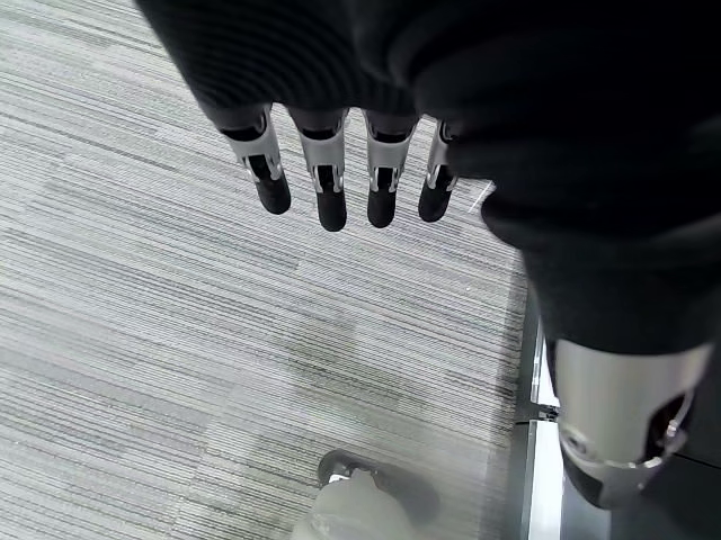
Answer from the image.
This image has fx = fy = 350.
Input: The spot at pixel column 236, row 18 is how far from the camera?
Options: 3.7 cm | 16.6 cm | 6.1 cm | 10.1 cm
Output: 6.1 cm
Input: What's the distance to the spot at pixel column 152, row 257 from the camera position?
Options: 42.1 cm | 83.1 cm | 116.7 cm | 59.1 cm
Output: 59.1 cm
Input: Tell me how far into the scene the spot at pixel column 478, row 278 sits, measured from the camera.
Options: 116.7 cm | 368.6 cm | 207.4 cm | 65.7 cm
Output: 65.7 cm
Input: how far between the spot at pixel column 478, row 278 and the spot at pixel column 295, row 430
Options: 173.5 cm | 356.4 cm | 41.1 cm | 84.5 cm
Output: 41.1 cm
